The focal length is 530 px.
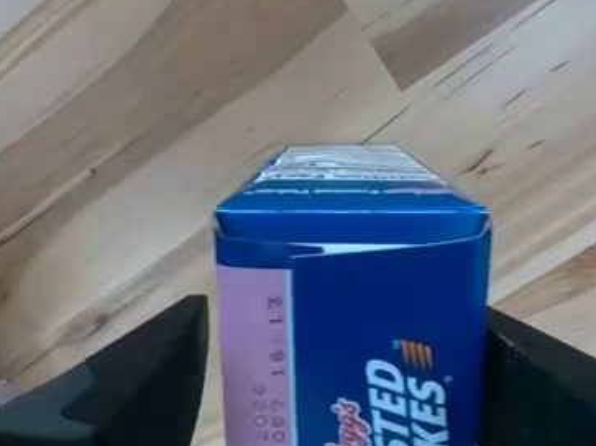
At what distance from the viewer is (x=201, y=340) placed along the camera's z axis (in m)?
0.095

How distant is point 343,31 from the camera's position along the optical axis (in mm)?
191

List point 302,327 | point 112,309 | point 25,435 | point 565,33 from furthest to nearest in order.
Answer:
point 112,309, point 565,33, point 302,327, point 25,435

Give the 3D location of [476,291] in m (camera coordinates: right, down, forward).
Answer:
(0.025, 0.010, 0.076)

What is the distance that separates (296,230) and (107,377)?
3.2 centimetres

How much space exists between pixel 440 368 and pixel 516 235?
0.473ft

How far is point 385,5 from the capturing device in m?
0.188

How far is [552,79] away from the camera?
192 millimetres

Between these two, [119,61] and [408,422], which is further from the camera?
[119,61]

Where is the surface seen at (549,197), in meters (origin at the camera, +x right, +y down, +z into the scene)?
(0.095, -0.010, 0.202)

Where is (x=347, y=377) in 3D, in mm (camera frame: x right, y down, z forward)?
(7, 23, 78)

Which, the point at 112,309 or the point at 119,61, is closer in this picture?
the point at 119,61

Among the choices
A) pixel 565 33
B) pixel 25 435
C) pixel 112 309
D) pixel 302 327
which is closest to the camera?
pixel 25 435

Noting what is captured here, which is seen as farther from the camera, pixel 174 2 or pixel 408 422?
pixel 174 2

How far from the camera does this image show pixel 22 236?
0.696 ft

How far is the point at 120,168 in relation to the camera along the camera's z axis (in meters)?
0.204

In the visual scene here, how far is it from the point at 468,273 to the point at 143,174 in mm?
156

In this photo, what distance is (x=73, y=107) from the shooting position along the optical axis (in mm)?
199

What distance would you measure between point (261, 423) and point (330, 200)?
35 millimetres

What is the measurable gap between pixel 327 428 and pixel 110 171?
156 millimetres

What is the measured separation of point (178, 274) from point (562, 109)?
0.158 meters

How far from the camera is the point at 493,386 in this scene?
0.086 meters

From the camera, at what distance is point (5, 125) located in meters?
0.202
